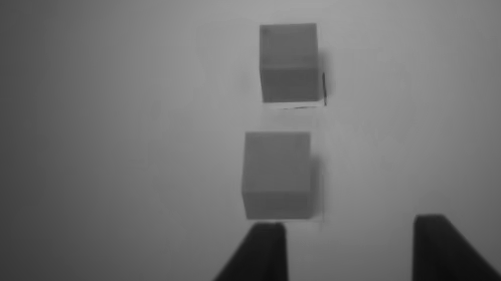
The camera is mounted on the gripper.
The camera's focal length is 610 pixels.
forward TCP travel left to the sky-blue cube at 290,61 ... 11.4 inches.
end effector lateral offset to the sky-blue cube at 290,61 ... Left 0.6 inches.
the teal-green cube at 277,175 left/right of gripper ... Left.
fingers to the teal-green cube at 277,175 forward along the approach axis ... 8.5 inches.
